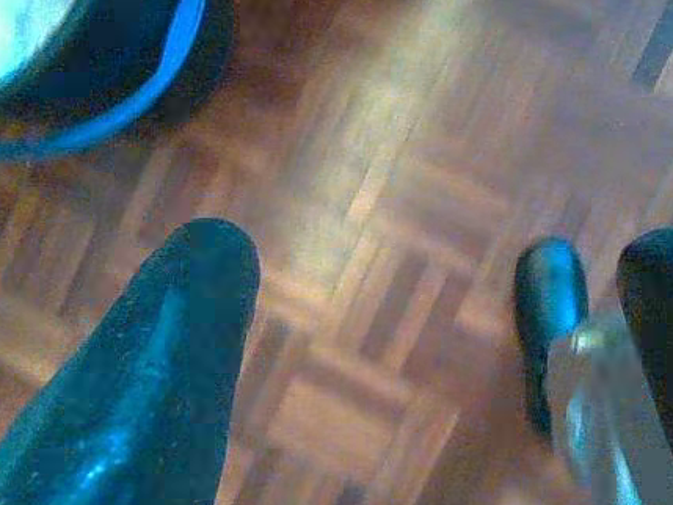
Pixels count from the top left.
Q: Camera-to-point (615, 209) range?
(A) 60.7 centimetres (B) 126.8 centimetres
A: (A)
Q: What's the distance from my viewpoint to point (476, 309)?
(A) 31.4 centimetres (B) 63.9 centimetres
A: (B)
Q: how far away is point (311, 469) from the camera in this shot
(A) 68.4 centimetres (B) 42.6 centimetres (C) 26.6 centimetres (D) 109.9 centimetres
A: (A)
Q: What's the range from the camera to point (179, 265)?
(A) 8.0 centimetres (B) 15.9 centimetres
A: (A)
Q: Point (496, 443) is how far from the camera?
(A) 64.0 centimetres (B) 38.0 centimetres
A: (A)
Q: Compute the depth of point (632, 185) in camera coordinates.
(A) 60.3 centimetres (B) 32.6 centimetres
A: (A)
